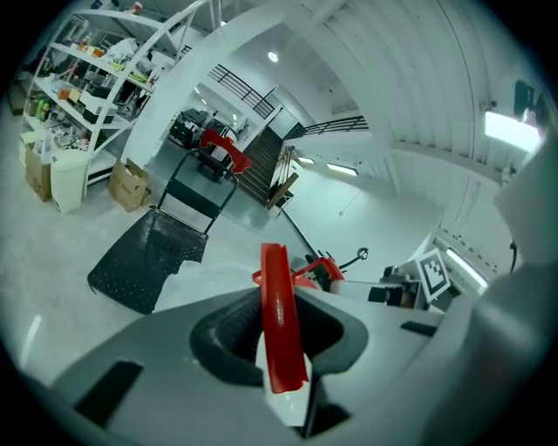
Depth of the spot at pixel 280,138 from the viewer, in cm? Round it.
627 centimetres

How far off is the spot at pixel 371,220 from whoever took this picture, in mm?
2504 millimetres

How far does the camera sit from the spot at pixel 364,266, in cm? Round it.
219 centimetres

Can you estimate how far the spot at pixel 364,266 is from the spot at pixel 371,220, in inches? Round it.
40 inches

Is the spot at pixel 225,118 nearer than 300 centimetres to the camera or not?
nope

